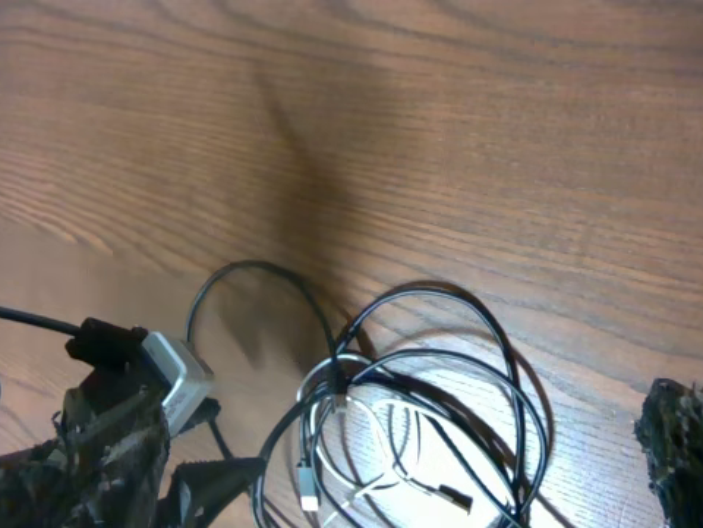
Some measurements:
### Between the spot at column 672, row 496 and the spot at column 648, row 233, what's closest to the camera?
(1) the spot at column 648, row 233
(2) the spot at column 672, row 496
2

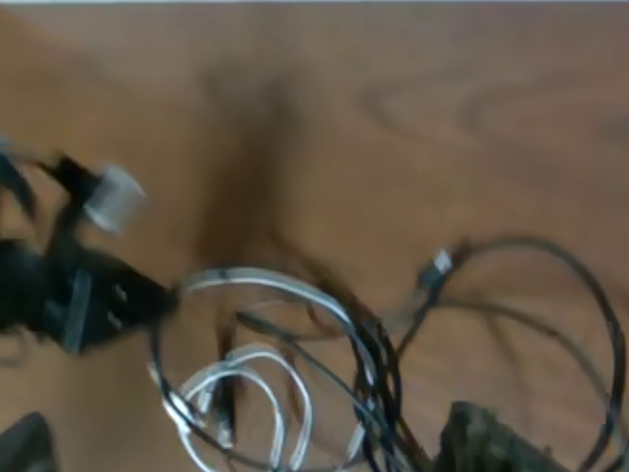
### Between the spot at column 75, row 145 and the spot at column 595, row 326, what's closest to the camera?
(1) the spot at column 595, row 326
(2) the spot at column 75, row 145
1

